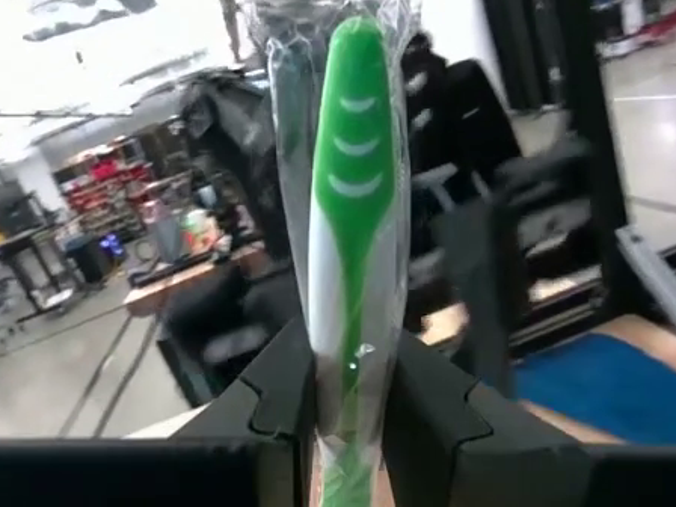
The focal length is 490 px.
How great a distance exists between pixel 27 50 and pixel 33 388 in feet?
11.011

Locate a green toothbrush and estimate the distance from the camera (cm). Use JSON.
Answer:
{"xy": [344, 168], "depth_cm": 7.5}

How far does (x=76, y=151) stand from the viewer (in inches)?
199.83

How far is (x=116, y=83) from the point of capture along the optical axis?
5.010 meters

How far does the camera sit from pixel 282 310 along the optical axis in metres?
0.210

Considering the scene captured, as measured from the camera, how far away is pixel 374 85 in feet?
0.238

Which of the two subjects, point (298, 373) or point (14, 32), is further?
point (14, 32)

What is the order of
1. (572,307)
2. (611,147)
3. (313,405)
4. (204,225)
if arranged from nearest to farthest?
1. (313,405)
2. (611,147)
3. (572,307)
4. (204,225)

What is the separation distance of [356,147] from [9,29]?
235.80 inches

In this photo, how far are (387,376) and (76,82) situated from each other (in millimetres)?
5819

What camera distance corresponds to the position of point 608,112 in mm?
560

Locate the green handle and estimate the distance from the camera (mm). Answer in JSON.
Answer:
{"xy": [343, 371], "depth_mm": 86}

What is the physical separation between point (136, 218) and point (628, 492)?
5.840m

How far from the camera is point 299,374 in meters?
0.076

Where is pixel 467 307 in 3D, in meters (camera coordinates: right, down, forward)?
(0.046, 0.019, 0.177)

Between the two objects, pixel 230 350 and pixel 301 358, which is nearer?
pixel 301 358

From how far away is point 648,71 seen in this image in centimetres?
539.3

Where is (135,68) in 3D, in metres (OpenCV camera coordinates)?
(-2.145, -1.949, 5.023)

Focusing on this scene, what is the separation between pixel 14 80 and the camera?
184.64 inches
